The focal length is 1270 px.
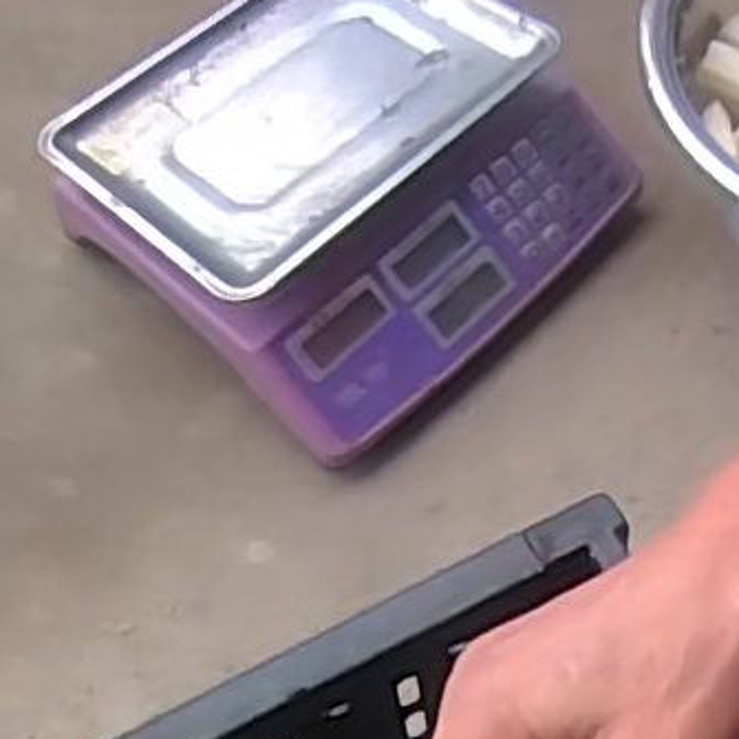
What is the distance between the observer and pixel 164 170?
765 mm

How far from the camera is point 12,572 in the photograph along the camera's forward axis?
2.393 ft

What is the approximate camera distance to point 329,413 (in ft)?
2.35

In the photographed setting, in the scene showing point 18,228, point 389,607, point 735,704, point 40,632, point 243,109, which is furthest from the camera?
point 18,228

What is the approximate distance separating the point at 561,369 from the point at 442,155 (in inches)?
5.62

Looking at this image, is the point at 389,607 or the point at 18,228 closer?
the point at 389,607

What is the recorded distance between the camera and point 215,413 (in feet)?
2.48

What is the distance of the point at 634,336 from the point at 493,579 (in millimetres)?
361

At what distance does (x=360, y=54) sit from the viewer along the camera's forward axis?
2.650 feet

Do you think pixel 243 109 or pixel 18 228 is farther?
pixel 18 228

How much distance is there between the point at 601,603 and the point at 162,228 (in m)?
0.44

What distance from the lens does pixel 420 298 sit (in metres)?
0.74

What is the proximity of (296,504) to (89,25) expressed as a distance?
52.8 centimetres

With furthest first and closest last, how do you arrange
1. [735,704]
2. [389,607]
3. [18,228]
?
[18,228], [389,607], [735,704]

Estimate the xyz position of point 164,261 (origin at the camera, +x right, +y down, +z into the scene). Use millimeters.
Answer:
(-114, -60, 711)

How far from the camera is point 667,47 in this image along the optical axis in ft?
2.52

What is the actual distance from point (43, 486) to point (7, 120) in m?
0.34

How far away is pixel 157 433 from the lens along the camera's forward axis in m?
0.76

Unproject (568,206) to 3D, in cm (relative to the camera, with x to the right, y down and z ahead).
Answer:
(12.5, -10.2, 79.1)

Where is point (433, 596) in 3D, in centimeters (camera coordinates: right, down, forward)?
(2.1, 7.3, 42.7)

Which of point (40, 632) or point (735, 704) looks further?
point (40, 632)

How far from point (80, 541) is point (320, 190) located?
0.24 meters

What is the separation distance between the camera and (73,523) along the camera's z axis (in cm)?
73.9
